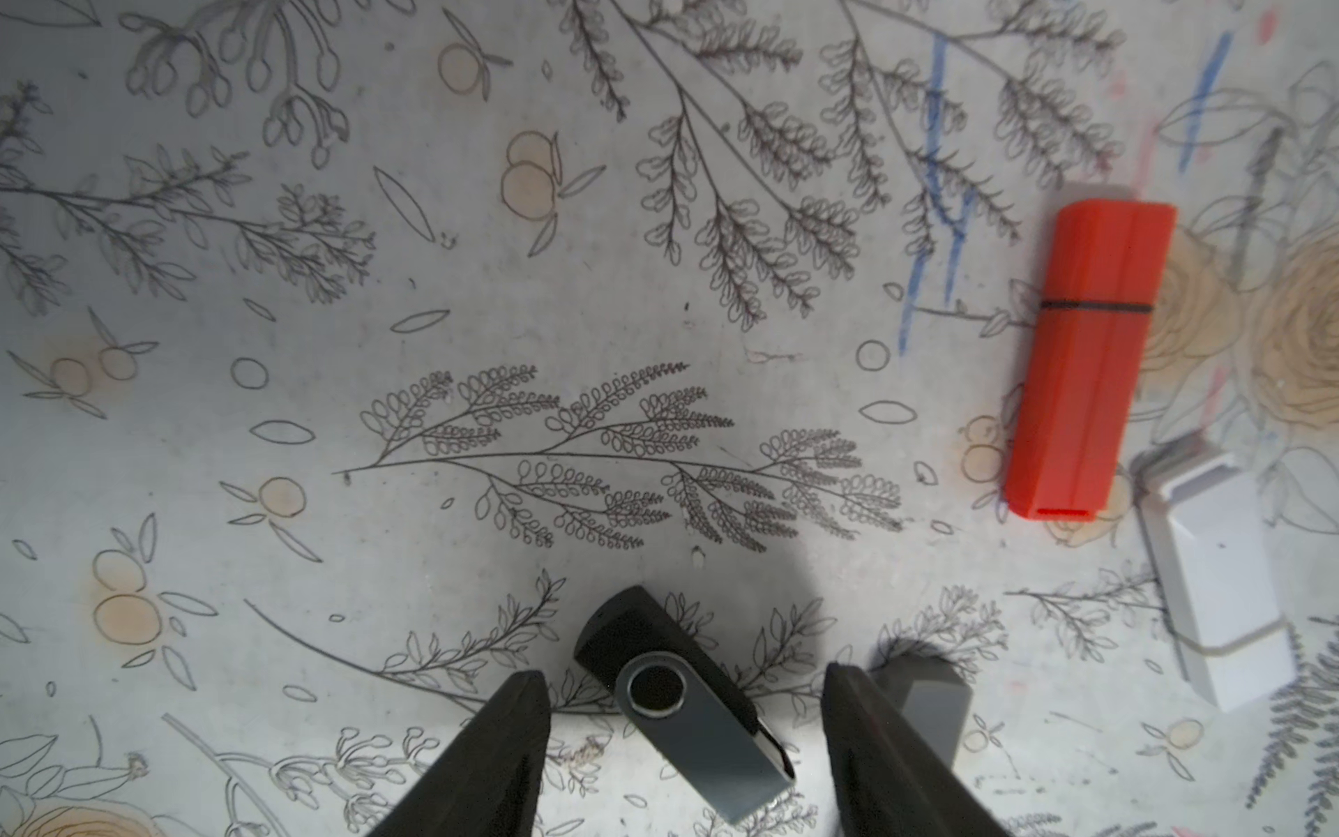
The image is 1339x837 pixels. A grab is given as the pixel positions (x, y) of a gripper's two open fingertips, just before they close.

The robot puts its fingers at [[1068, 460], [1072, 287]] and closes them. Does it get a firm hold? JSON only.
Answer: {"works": false, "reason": "too_narrow"}

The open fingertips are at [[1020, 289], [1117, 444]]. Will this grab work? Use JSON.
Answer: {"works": false, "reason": "slips"}

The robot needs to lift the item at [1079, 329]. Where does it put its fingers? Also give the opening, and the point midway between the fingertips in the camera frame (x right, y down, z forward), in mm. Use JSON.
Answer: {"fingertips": [[977, 369], [1163, 371]], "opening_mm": 38, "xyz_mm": [77, -8, 91]}

